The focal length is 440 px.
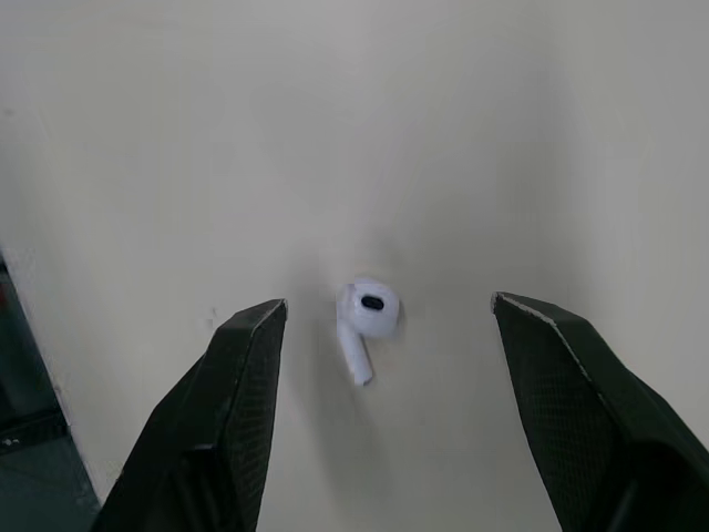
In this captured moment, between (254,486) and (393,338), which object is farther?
(393,338)

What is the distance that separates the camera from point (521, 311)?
8.7 cm

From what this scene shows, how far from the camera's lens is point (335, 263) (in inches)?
5.06

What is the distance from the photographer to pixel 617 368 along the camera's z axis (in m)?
0.065

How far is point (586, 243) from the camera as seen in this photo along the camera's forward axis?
12.7 cm

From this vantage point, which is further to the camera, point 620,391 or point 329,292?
point 329,292

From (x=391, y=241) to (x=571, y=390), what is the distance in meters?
0.070

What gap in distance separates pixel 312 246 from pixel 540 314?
0.228 feet

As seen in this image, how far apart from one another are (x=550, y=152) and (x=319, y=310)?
8.2cm

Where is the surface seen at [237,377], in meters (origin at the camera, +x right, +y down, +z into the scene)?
(-0.018, 0.017, 0.067)

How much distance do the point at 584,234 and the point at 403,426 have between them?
0.260 ft

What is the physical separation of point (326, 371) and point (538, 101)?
0.101 metres

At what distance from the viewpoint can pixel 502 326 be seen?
10.3 centimetres

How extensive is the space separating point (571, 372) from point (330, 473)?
0.096 m

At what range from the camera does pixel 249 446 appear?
0.070 metres

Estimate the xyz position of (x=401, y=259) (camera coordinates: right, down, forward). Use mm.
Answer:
(13, -2, 128)

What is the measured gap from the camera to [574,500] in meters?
0.068

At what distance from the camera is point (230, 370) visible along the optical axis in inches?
2.68

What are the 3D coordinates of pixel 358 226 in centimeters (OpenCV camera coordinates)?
(0.1, -1.2, 12.7)

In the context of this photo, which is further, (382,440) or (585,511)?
(382,440)

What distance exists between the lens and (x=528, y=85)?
0.398 feet
